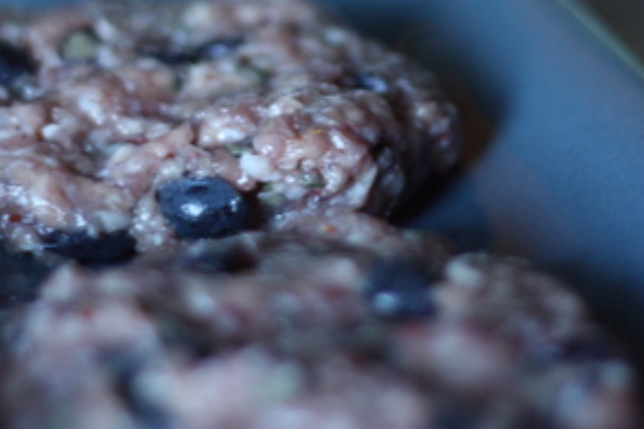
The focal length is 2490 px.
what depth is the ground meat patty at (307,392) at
29.0 centimetres
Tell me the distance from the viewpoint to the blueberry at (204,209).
34.9 centimetres
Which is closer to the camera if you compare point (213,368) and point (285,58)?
point (213,368)
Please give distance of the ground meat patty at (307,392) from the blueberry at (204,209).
6.2 centimetres
